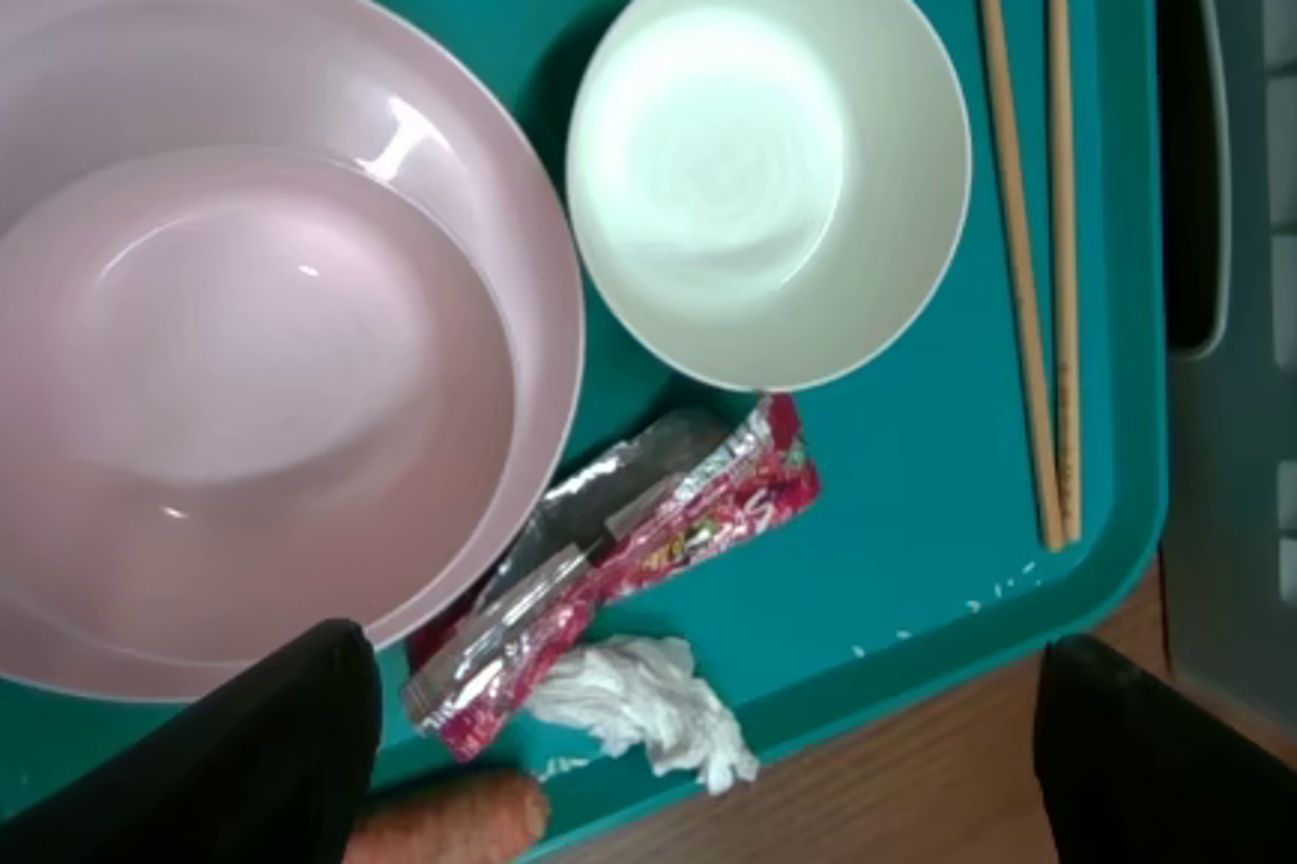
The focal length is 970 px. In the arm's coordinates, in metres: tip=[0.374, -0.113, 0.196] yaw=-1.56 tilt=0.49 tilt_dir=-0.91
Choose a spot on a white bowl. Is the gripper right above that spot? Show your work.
White bowl: pixel (772, 159)
Going straight down, the gripper lands at: (447, 349)
Offset right in the image ≈ 0.105 m
Offset up in the image ≈ 0.050 m
Image right, in the arm's axes = (cos(yaw), sin(yaw)) = (cos(-1.56), sin(-1.56)) = (0.011, -1.000)
Image up, in the arm's axes = (-sin(yaw), cos(yaw)) = (1.000, 0.011)
Move = offset right × image right + offset up × image up = 0.105 × (0.011, -1.000) + 0.050 × (1.000, 0.011) = (0.051, -0.104) m
Target = tip + move = (0.374, -0.113) + (0.051, -0.104) = (0.425, -0.217) m
Distance to move = √(0.051² + (-0.104)²) = 0.116 m
Lined up (within 0.02 m)? 0.116 ≥ 0.02, so no
